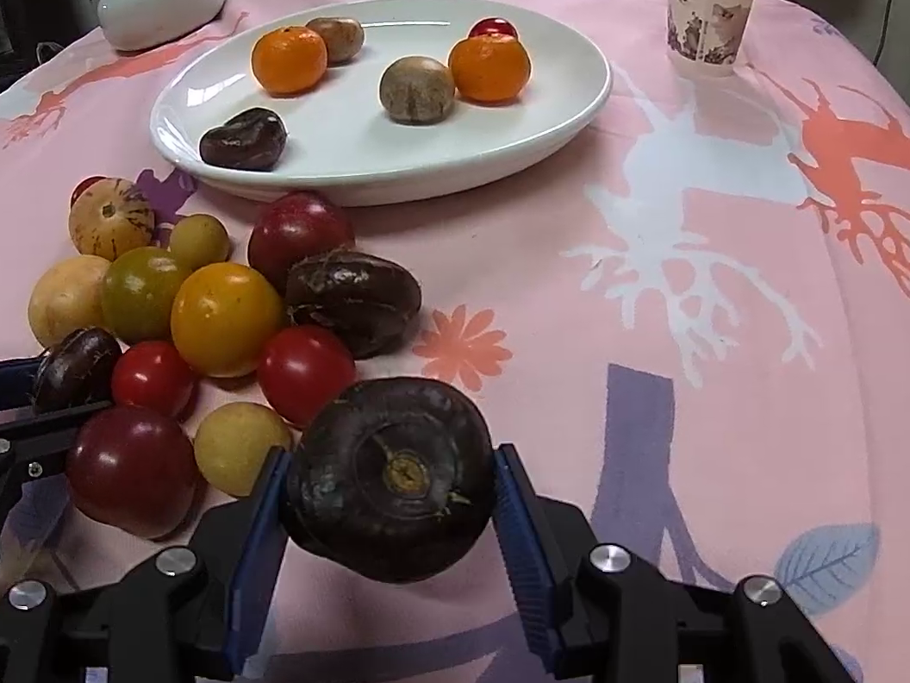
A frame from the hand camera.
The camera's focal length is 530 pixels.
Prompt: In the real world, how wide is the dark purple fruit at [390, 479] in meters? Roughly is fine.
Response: 0.04 m

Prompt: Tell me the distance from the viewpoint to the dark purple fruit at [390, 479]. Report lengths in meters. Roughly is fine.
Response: 0.10 m

